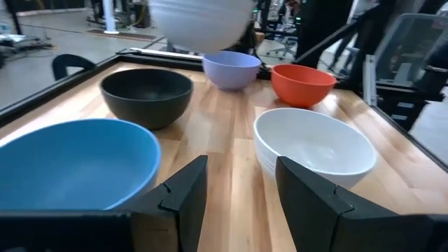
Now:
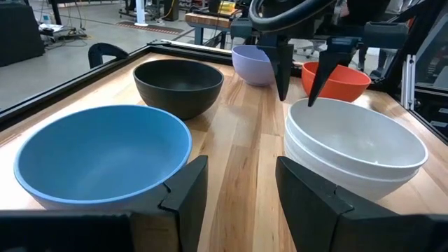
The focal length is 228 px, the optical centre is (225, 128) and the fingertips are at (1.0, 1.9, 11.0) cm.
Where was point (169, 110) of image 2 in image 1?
[139, 121]
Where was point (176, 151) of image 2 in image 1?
[146, 163]
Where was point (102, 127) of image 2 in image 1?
[67, 143]
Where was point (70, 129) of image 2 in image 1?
[30, 148]
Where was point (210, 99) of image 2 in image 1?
[181, 107]
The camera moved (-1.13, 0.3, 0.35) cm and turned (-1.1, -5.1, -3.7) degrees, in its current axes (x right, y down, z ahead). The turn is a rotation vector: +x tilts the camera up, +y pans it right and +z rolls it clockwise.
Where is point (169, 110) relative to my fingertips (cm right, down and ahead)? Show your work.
Match in image 1: (139, 121)
Lens distortion: small
Without the rotation = (139, 121) rotated by (1.1, 5.1, 3.7) degrees = (162, 112)
Shift in x = 162 - 169 = -7 px, too small to triangulate
Depth ≈ 34.3 cm
Right of the camera = (x - centre x) · depth / focal length = (169 - 225) · 34.3 / 228 = -8.4 cm
Down from the camera = (y - centre y) · depth / focal length = (110 - 128) · 34.3 / 228 = -2.7 cm
Offset = (right, down, depth) - fingertips = (-8.4, -2.7, 34.3) - (1.0, 1.9, 11.0) = (-9.4, -4.6, 23.3) cm
Between the fingers? no
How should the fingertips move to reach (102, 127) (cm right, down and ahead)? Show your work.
Match in image 1: (67, 143)
Lens distortion: small
Without the rotation = (67, 143) rotated by (1.1, 5.1, 3.7) degrees = (95, 129)
Shift in x = 95 - 102 = -7 px, too small to triangulate
Depth ≈ 26.1 cm
Right of the camera = (x - centre x) · depth / focal length = (102 - 225) · 26.1 / 228 = -14.1 cm
Down from the camera = (y - centre y) · depth / focal length = (127 - 128) · 26.1 / 228 = -0.1 cm
Offset = (right, down, depth) - fingertips = (-14.1, -0.1, 26.1) - (1.0, 1.9, 11.0) = (-15.1, -2.0, 15.1) cm
Between the fingers? no
